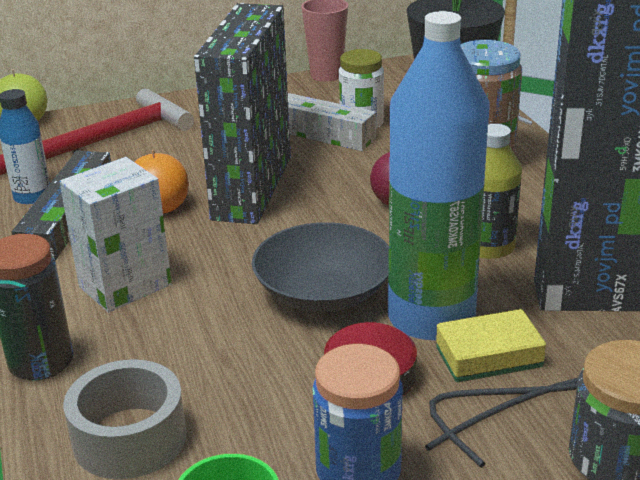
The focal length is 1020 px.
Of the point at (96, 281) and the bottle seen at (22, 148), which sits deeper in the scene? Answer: the bottle seen at (22, 148)
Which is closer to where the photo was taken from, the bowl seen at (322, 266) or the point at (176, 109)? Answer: the bowl seen at (322, 266)
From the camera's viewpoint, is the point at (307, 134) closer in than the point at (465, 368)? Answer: nope
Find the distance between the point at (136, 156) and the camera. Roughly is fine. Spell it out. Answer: four feet
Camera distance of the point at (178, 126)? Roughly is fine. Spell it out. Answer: five feet
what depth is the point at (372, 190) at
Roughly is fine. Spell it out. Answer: four feet
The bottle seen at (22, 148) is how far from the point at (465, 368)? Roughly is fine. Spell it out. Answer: two feet
